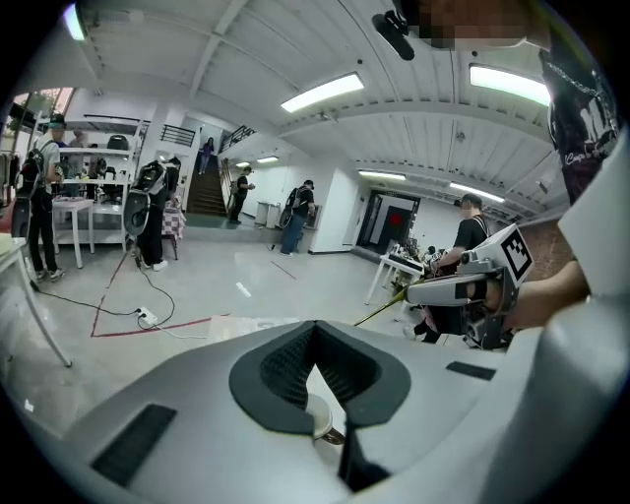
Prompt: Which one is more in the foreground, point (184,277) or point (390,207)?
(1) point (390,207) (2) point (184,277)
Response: 2

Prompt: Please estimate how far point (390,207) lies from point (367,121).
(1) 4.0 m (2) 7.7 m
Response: 1

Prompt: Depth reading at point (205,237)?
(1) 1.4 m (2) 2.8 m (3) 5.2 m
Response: 2

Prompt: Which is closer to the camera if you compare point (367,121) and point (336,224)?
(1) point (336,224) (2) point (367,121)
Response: 2

